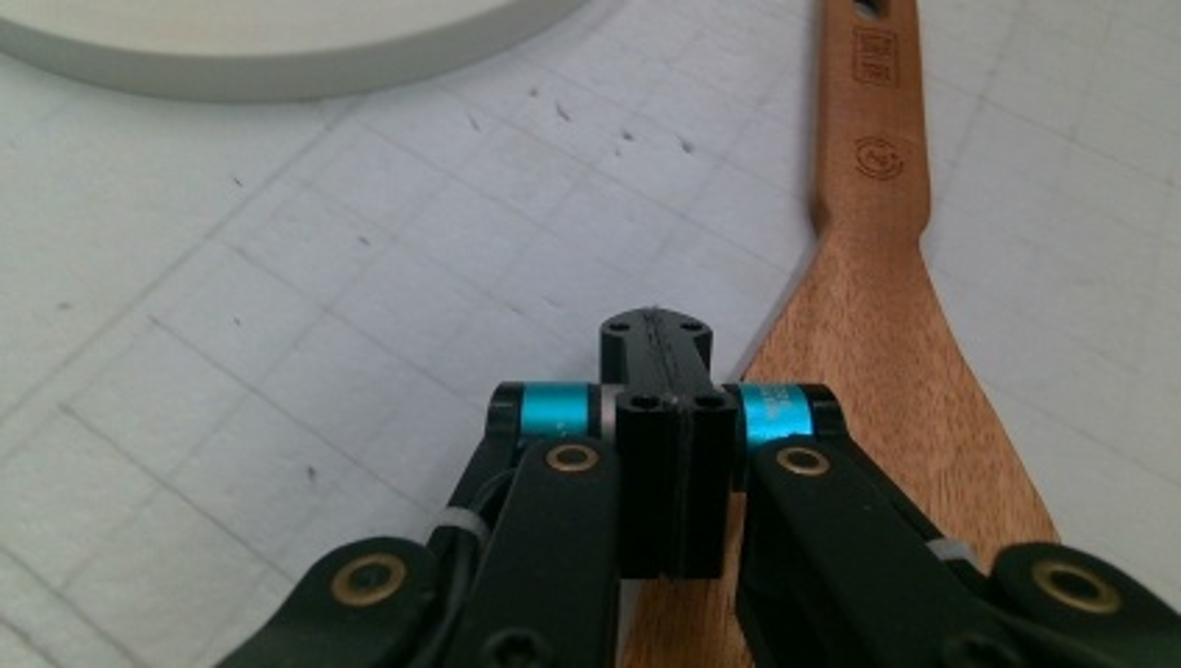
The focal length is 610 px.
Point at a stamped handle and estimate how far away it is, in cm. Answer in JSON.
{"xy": [870, 187], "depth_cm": 13.6}
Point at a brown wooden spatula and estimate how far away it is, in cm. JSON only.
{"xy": [859, 340], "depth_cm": 11.8}
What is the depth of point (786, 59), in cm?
15.6
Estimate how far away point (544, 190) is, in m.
0.132
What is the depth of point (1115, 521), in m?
0.110
